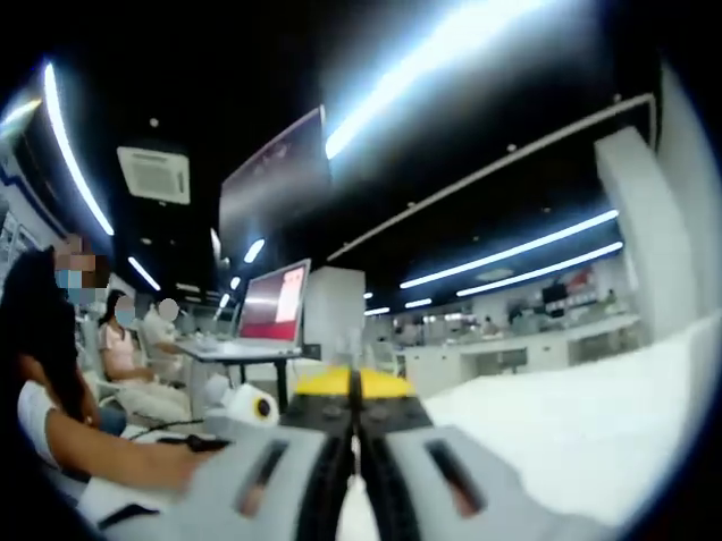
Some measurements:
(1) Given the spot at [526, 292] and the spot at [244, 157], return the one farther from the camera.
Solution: spot at [526, 292]
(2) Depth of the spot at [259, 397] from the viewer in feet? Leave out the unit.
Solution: 0.7
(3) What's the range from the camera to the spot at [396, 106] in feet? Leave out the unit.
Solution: 5.6
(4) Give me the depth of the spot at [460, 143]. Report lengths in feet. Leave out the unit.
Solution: 6.6
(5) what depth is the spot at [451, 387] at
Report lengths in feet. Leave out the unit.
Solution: 7.1
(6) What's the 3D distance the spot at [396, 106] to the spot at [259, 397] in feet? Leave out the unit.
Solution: 7.2
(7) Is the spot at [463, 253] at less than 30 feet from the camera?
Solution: Yes.
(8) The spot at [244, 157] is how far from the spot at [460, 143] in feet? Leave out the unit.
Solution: 7.3
